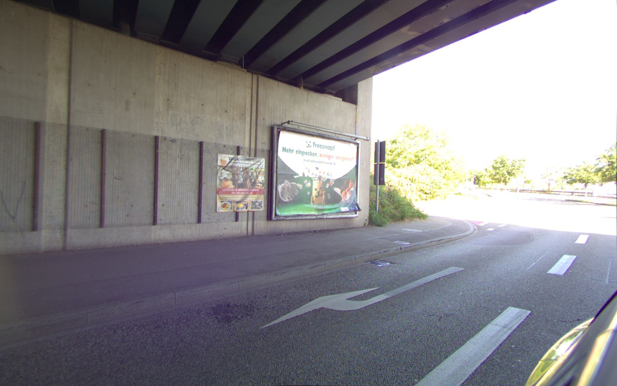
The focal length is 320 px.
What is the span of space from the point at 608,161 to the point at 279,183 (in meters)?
58.6

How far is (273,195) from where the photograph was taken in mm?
9392

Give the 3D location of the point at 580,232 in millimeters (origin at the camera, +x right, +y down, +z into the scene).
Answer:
(11295, 1684, 13050)

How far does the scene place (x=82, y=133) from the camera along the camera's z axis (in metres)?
6.49

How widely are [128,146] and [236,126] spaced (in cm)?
276

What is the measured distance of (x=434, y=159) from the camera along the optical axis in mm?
55698

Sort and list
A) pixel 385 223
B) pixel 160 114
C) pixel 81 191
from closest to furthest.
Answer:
pixel 81 191
pixel 160 114
pixel 385 223

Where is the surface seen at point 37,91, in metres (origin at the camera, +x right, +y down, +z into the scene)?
(-5.04, -1.77, 6.03)

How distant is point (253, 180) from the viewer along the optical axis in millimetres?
9029

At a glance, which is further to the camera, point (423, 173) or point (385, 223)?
point (423, 173)

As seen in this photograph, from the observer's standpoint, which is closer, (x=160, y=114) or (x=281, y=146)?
(x=160, y=114)

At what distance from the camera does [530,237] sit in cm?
1153

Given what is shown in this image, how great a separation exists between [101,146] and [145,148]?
852 mm

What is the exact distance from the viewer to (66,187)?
636cm

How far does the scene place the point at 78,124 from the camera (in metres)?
6.43

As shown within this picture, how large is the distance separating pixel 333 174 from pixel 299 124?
7.83 feet

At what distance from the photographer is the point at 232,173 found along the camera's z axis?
340 inches

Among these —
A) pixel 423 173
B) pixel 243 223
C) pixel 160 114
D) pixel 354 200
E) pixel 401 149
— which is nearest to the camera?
pixel 160 114

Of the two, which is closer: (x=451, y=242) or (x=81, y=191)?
(x=81, y=191)

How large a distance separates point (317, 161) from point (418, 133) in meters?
54.1

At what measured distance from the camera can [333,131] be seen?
10171 millimetres

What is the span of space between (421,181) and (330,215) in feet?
135

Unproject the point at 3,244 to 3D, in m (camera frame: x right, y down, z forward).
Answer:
(-5.42, 0.95, 5.75)
